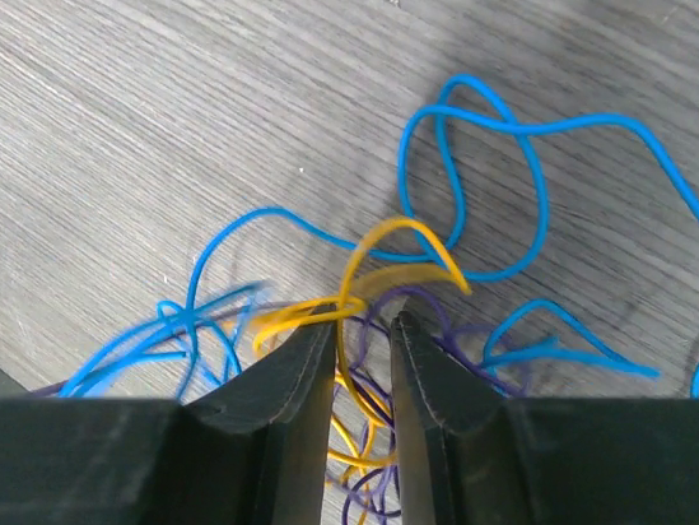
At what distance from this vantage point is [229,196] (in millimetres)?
158

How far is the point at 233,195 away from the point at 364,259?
47 millimetres

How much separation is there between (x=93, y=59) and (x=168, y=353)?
0.382 ft

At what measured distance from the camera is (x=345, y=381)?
6.51 inches

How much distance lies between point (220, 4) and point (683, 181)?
0.116 m

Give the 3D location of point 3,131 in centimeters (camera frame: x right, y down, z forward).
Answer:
(-13.4, -5.1, 19.7)

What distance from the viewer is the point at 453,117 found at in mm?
114

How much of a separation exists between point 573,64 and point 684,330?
66 millimetres

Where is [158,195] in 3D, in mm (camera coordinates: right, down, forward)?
(-65, -23, 173)

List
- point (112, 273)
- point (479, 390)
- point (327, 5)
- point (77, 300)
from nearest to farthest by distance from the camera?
point (479, 390) < point (327, 5) < point (112, 273) < point (77, 300)

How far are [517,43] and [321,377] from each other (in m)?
0.085

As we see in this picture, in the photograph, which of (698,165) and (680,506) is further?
(698,165)

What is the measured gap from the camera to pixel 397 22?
109 millimetres

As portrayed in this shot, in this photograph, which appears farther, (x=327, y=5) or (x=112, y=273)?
(x=112, y=273)

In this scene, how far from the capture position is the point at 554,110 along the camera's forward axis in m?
0.103

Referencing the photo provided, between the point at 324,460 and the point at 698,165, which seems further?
the point at 324,460

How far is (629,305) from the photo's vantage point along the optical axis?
0.115 meters

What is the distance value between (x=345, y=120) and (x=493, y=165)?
0.039 m

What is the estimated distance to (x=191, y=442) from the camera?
0.140 ft

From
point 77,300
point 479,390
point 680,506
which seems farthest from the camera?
point 77,300

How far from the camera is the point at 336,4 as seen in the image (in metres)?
0.114

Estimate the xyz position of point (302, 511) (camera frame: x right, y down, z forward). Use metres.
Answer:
(-0.009, 0.046, 0.092)

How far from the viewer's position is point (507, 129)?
108 millimetres
